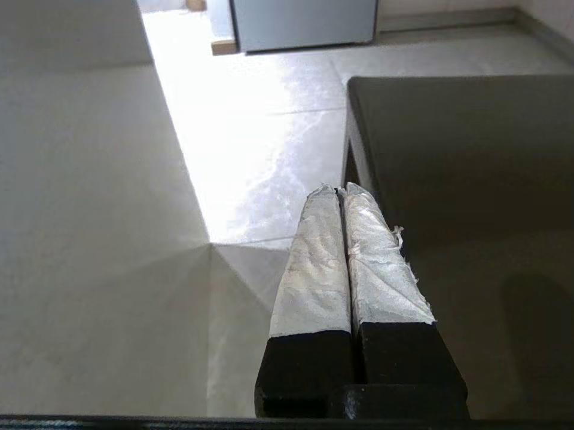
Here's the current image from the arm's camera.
distance camera to the surface at column 261, row 295 (cm) = 92.3
nearest pick (the surface at column 302, row 147, the surface at column 153, row 377) = surface at column 153, row 377
the surface at column 397, row 169 camera distance (cm) = 30.2
foreground pick, the surface at column 63, row 129 vs the surface at column 437, row 217 = surface at column 437, row 217
distance from camera to the surface at column 201, row 323 (cm) = 81.9
